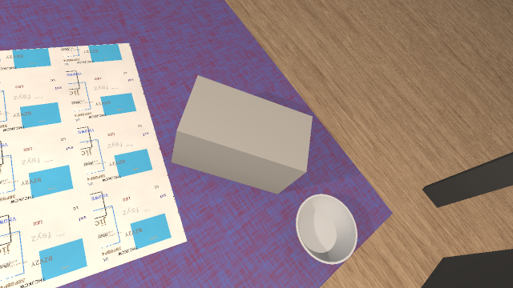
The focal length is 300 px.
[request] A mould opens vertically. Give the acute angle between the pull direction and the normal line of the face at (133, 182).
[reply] 0°.
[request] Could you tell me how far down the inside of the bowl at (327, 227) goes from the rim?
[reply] 24 mm.
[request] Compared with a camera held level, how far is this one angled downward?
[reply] 58°.
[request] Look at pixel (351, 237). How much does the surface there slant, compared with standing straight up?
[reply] 26°.
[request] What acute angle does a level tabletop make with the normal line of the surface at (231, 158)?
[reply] 0°.
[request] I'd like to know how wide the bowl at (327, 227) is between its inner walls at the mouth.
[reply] 81 mm.
